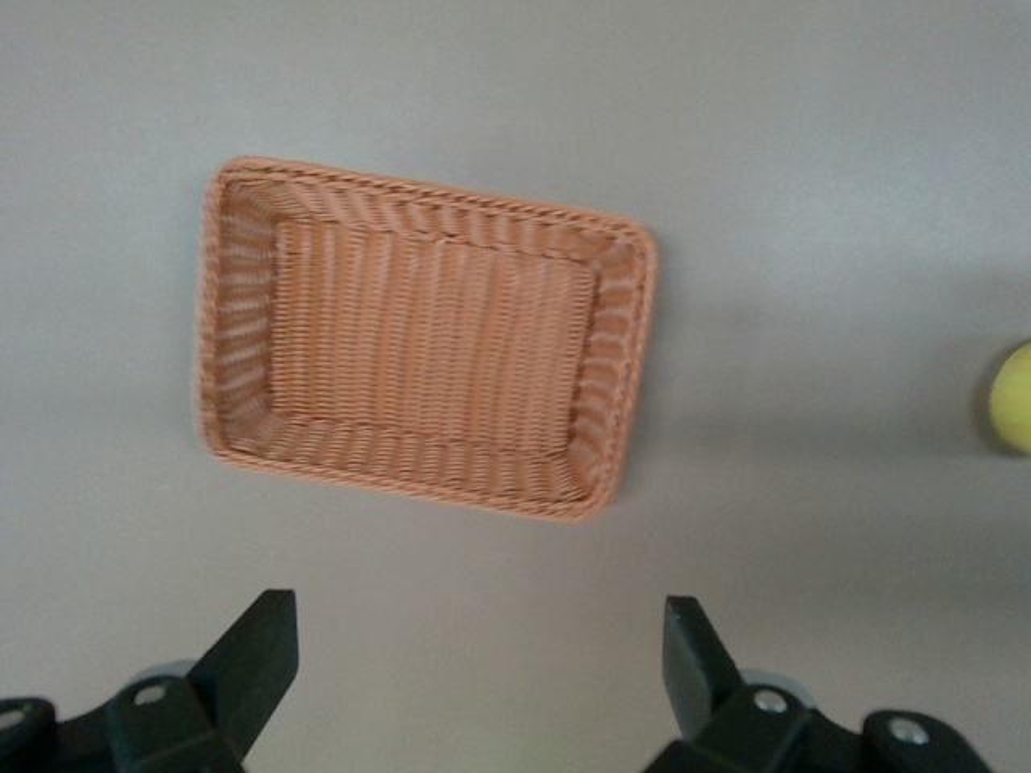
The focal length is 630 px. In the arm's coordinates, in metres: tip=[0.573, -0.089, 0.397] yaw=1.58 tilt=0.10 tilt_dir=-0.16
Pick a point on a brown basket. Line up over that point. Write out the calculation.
Brown basket: pixel (421, 338)
Spot straight below the gripper: (515, 383)
Error right in the image ≈ -0.082 m
Error up in the image ≈ 0.041 m
Image right, in the arm's axes = (cos(yaw), sin(yaw)) = (cos(1.58), sin(1.58)) = (-0.009, 1.000)
Image up, in the arm's axes = (-sin(yaw), cos(yaw)) = (-1.000, -0.009)
Move = error right * image right + error up * image up = -0.082 * (-0.009, 1.000) + 0.041 * (-1.000, -0.009) = (-0.040, -0.082) m
Goal = tip + move = (0.573, -0.089) + (-0.040, -0.082) = (0.533, -0.171) m
Distance to move = sqrt((-0.040)^2 + (-0.082)^2) = 0.091 m
Lined up before the move (within 0.02 m)? 0.091 >= 0.02, so no
